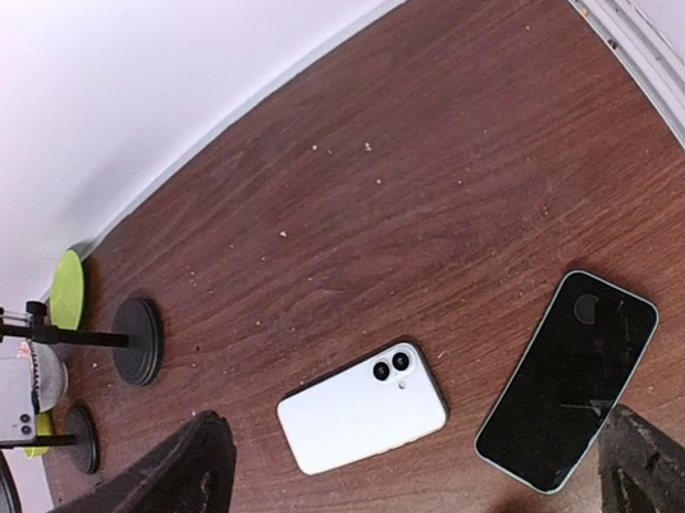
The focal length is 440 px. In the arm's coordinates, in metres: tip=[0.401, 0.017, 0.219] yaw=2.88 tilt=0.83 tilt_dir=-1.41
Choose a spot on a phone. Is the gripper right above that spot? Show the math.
Phone: pixel (572, 374)
Going straight down, the gripper lands at: (537, 375)
Gap right in the picture ≈ 0.024 m
Gap up in the picture ≈ -0.001 m
Picture right, in the arm's axes = (cos(yaw), sin(yaw)) = (cos(2.88), sin(2.88)) = (-0.966, 0.259)
Picture up, in the arm's axes = (-sin(yaw), cos(yaw)) = (-0.259, -0.966)
Move = gap right · picture right + gap up · picture up = 0.024 · (-0.966, 0.259) + (-0.001) · (-0.259, -0.966) = (-0.023, 0.007) m
Target = tip + move = (0.401, 0.017) + (-0.023, 0.007) = (0.378, 0.024) m
Length of the move = √((-0.023)² + 0.007²) = 0.024 m
Lined up (within 0.02 m)? 0.024 ≥ 0.02, so no
